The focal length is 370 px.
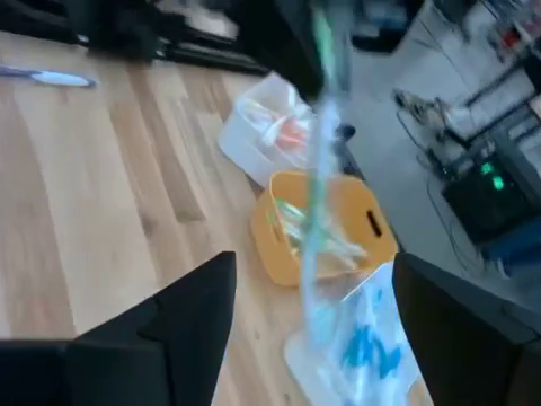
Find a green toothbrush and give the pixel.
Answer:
[313,169]

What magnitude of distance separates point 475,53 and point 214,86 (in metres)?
4.237

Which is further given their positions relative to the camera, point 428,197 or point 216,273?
point 428,197

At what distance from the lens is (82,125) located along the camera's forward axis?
0.450m

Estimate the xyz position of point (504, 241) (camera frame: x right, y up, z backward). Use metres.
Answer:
(1.723, -0.286, -2.628)

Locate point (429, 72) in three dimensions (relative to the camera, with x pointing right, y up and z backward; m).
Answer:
(1.841, 1.501, -4.153)

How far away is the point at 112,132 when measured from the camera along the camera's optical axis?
468 mm

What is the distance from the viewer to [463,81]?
13.158 feet

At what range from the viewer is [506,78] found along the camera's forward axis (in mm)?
3341

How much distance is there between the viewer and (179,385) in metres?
0.065

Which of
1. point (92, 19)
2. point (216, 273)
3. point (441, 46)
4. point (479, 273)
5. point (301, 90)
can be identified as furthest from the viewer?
point (441, 46)

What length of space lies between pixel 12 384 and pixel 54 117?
473 mm

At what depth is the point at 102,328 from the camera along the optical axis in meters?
0.064

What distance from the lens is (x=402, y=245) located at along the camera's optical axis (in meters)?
2.290

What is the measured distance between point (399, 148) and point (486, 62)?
5.783 ft

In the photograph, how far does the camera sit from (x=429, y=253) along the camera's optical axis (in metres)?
2.410

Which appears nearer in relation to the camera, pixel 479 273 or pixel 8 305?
pixel 8 305

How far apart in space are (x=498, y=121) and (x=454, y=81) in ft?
3.932
